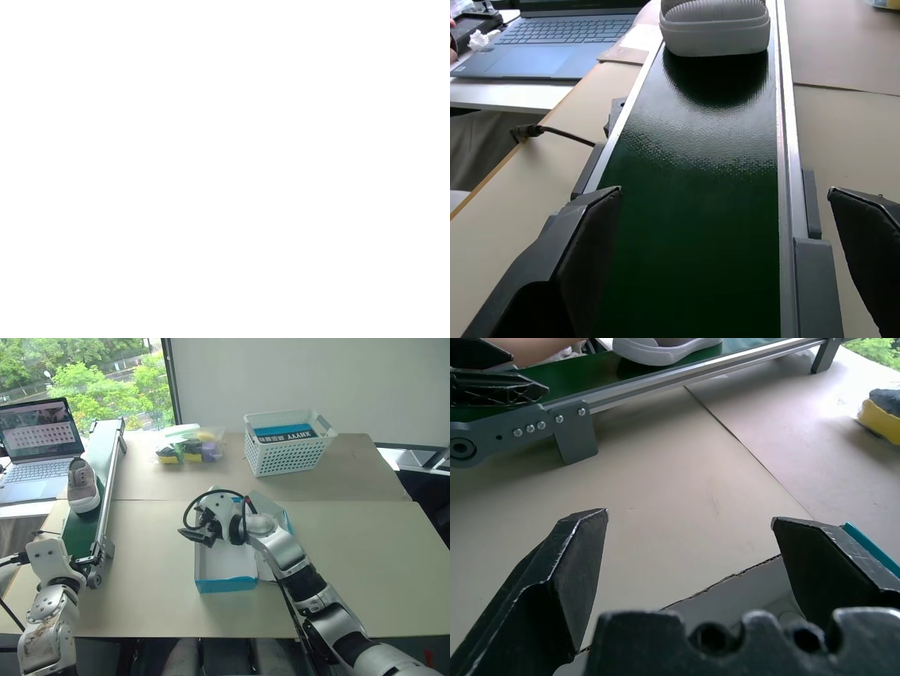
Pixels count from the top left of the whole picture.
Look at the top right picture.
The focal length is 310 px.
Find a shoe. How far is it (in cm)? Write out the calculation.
Pixel: (714, 20)
Edges: (659, 25), (769, 25)
Size in pixels = 769 − 659 = 110 px
Actual size ≈ 7.4 cm
Depth = focal length × actual size / size in pixels = 310 × 7.4 / 110 = 20.9 cm
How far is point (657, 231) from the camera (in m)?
0.135
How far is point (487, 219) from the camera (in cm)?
21.6
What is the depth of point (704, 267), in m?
0.124
